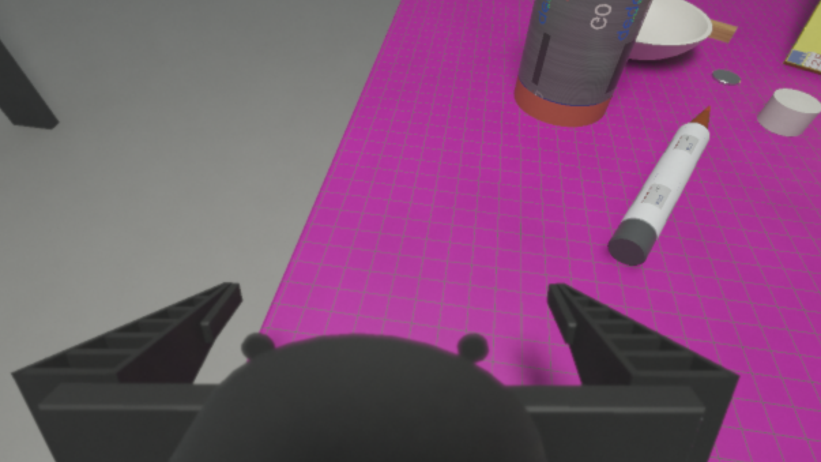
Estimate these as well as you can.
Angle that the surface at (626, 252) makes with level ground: 90°
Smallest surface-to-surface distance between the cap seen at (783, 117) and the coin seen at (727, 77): 32 mm
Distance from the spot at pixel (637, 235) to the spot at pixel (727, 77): 209 mm
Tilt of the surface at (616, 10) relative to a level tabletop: 90°
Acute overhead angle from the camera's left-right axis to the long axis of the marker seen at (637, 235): 52°
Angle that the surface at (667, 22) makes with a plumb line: 48°
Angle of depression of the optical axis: 50°
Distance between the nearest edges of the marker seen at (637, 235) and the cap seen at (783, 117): 36 mm
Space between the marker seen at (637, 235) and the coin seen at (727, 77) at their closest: 55 mm
